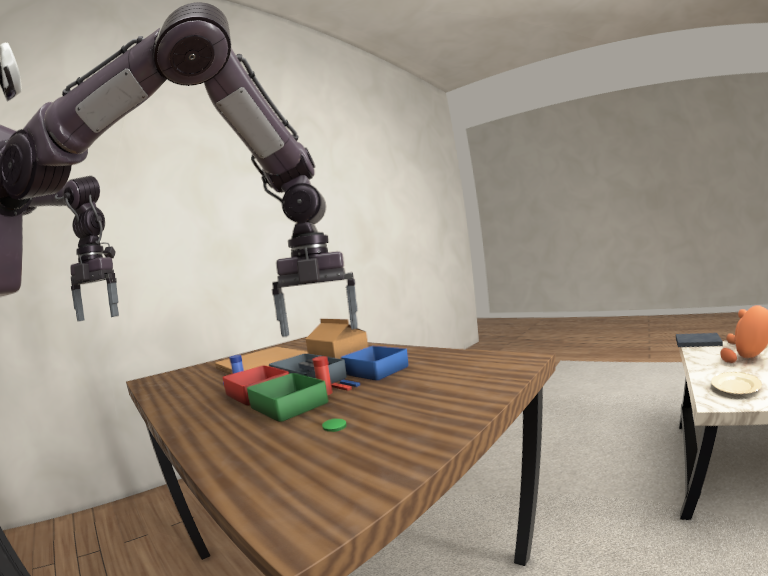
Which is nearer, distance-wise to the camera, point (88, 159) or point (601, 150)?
point (88, 159)

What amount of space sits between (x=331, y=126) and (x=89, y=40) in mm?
1925

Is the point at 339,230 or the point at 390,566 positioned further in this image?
the point at 339,230

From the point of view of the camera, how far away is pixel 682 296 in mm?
3899

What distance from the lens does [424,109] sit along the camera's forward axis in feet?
11.83

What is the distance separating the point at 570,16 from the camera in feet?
7.40

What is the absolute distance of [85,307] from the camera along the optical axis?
4.344ft

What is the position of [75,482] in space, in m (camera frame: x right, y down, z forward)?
(-1.599, 1.008, 1.138)

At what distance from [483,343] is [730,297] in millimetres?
3895

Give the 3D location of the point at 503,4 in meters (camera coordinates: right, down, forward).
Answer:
(1.013, -2.404, 2.210)

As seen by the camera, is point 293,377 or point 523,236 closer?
point 293,377

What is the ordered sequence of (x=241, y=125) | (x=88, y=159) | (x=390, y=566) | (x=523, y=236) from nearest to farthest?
(x=241, y=125) → (x=390, y=566) → (x=88, y=159) → (x=523, y=236)

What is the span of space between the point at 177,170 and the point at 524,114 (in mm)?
5443

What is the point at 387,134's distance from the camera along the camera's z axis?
3104 millimetres

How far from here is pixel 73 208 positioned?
55.6 cm

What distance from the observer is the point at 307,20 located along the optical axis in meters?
2.31

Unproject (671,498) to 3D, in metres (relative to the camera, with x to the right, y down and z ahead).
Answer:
(1.159, 0.849, 0.912)

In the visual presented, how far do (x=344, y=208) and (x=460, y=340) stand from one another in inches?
81.17

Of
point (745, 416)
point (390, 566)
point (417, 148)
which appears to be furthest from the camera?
point (417, 148)

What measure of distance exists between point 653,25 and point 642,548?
4.12m

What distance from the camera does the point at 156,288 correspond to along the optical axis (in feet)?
5.34

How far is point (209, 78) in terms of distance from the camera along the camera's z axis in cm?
34.2

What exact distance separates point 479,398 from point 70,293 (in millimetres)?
1844
